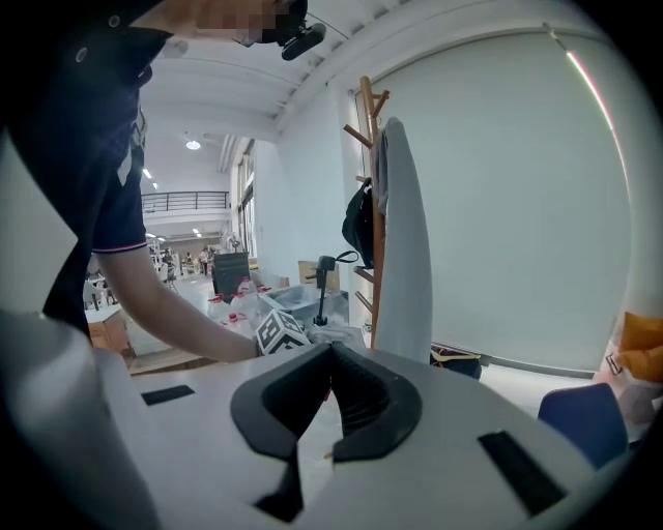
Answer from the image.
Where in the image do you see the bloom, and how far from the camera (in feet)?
I'd need a view that shows the bloom, and this one doesn't.
